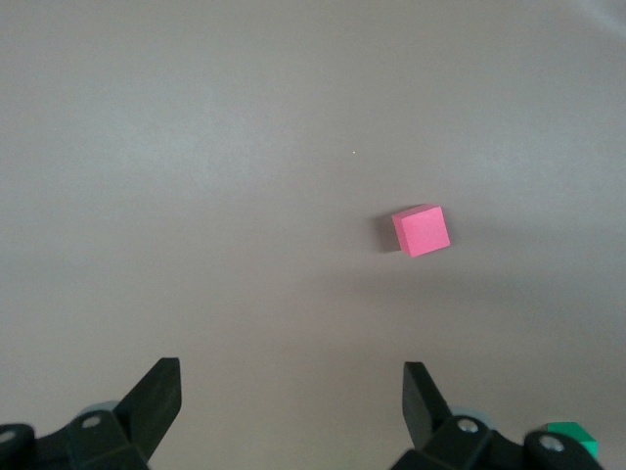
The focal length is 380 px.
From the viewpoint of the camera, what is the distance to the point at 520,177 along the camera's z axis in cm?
59.2

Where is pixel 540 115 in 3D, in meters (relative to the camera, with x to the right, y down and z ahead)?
(0.345, -0.191, 0.578)

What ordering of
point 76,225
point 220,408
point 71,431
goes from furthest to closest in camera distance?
point 220,408 → point 76,225 → point 71,431

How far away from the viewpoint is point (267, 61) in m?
0.561

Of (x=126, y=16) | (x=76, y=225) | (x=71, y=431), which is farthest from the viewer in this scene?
(x=76, y=225)

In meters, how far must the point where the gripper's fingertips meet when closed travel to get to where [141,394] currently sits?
0.064

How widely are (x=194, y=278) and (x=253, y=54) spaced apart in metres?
0.356

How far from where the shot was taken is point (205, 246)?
601mm

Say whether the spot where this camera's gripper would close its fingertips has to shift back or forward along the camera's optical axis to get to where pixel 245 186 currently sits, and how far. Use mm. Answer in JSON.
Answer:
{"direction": "forward", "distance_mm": 424}

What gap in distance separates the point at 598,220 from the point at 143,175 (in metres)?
0.724

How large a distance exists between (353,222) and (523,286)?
0.301 m

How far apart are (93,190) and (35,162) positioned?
0.312ft

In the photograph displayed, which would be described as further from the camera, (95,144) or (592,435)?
(592,435)

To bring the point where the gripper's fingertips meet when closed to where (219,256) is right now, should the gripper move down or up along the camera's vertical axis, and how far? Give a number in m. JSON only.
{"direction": "up", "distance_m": 0.035}

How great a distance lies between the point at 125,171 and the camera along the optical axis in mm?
581

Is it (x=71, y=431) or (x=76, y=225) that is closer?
(x=71, y=431)

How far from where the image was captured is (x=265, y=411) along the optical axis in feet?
2.120

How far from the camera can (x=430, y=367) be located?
638 mm

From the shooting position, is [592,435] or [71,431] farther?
[592,435]

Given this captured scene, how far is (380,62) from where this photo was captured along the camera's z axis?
22.20 inches

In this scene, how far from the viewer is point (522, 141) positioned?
58.4 centimetres

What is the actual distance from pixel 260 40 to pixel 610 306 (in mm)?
706

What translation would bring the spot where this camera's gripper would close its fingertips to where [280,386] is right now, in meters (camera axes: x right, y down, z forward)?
(-0.050, 0.186, 0.475)

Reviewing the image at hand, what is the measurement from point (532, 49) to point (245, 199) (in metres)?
0.490

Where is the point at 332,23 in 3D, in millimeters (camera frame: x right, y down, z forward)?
(24, -317, 555)

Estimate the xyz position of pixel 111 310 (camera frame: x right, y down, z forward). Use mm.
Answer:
(-333, 117, 615)

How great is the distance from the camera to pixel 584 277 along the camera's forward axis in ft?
2.027
